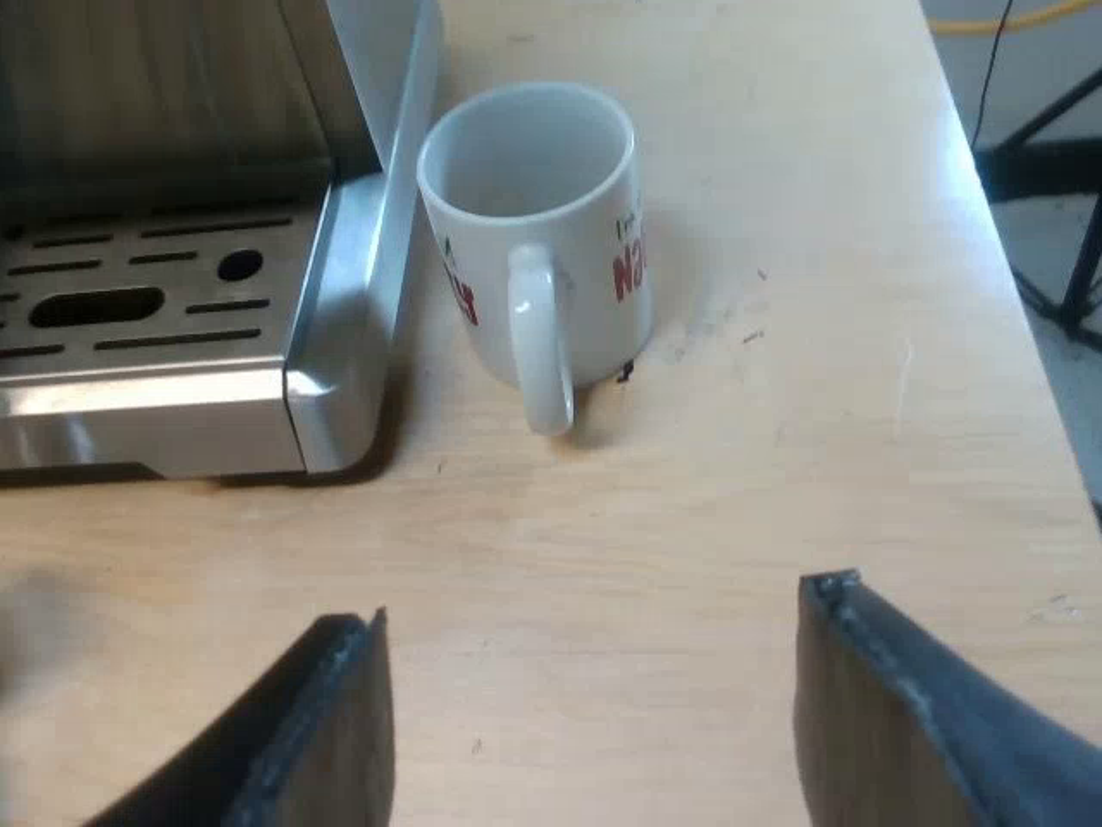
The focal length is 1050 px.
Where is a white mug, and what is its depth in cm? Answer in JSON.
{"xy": [534, 242], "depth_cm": 36.7}
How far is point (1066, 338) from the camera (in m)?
1.370
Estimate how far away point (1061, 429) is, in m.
0.391
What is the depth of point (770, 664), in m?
0.349
